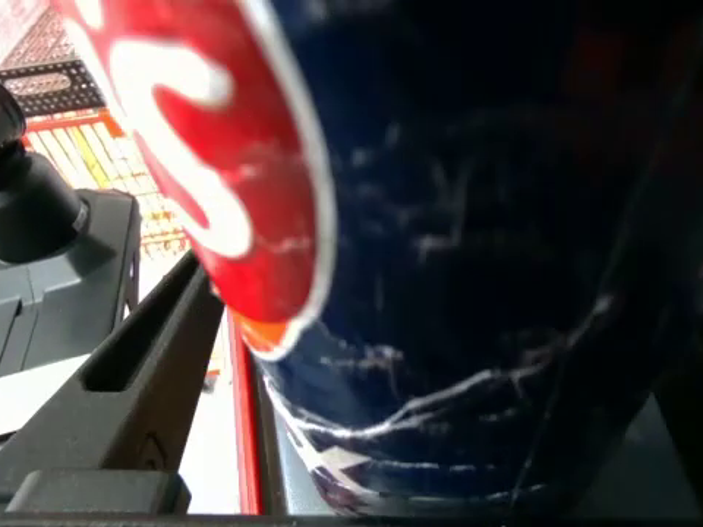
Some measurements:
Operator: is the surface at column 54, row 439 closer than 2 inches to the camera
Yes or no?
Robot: No
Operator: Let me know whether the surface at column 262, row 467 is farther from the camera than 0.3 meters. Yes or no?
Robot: No
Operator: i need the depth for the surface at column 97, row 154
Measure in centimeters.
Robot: 71.2 centimeters, roughly.
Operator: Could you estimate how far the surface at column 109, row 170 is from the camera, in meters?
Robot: 0.736 meters, roughly.
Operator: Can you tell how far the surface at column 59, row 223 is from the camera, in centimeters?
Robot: 43.8 centimeters from the camera.
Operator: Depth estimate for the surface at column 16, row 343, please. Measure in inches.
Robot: Roughly 15.5 inches from the viewpoint.
